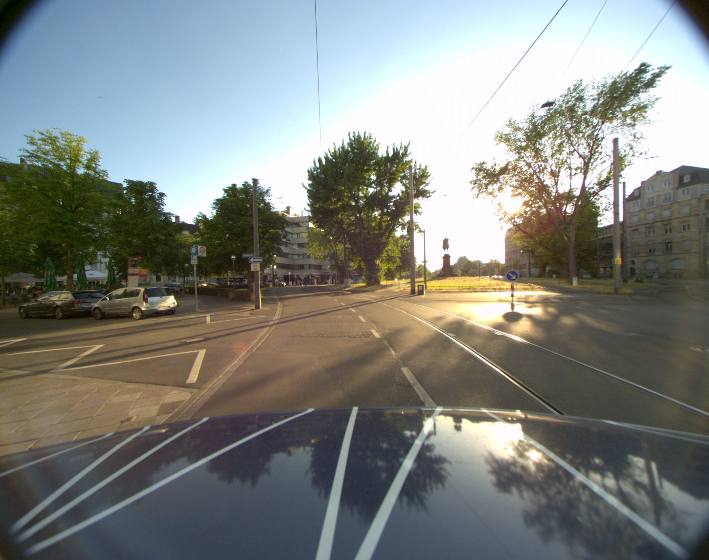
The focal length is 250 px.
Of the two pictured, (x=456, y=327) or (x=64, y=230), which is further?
(x=64, y=230)

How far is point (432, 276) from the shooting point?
6156 centimetres

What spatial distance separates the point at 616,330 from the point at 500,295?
38.5 feet

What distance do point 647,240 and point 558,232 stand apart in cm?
5197

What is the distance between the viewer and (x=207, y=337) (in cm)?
824

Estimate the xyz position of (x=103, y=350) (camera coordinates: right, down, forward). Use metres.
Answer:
(-6.92, 1.86, 6.82)

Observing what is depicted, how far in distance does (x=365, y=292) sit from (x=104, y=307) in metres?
21.2

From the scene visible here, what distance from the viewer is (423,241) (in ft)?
91.5

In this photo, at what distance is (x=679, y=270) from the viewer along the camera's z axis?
184 feet

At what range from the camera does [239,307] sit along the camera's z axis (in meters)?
15.9

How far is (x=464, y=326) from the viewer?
7.72 metres

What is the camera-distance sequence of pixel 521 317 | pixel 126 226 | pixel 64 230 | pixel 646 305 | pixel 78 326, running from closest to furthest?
pixel 521 317
pixel 78 326
pixel 646 305
pixel 126 226
pixel 64 230

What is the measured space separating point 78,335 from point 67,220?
45.7 ft

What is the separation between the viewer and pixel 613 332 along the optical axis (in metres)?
6.32

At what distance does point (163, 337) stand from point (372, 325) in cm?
710

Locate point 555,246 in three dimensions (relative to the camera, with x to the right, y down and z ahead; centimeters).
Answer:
(2910, -525, 3627)

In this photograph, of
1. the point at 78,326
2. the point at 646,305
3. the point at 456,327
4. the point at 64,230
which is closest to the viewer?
the point at 456,327

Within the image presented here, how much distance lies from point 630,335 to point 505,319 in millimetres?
3115

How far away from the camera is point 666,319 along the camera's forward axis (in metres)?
7.99

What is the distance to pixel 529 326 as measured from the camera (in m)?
7.44

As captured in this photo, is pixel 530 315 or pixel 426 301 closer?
pixel 530 315

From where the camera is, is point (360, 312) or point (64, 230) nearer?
point (360, 312)

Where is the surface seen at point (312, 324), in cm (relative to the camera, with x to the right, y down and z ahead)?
(-166, 160, 946)
